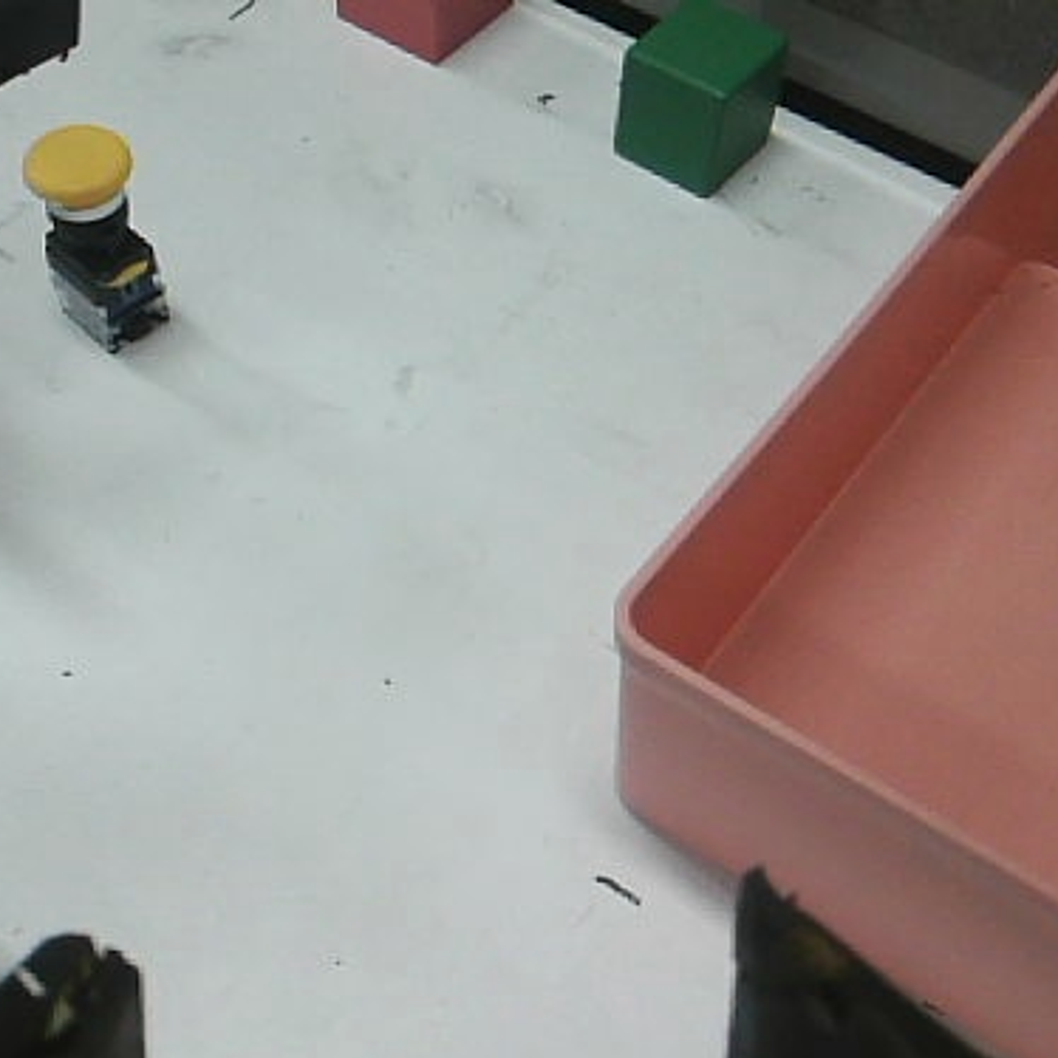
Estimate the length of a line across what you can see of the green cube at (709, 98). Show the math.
Physical size ≈ 6.7 cm
Endpoints: (625, 56), (767, 127)
Apparent size = √((767 − 625)² + (127 − 56)²) = 159 px
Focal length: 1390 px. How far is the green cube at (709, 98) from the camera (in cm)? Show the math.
Depth = focal length × physical size / apparent size = 1390 × 6.7 / 159 = 58.6 cm
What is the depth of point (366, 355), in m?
0.538
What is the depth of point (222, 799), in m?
0.438
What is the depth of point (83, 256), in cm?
50.8
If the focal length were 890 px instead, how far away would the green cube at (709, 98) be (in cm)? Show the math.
Depth = focal length × physical size / apparent size = 890 × 6.7 / 159 = 37.5 cm
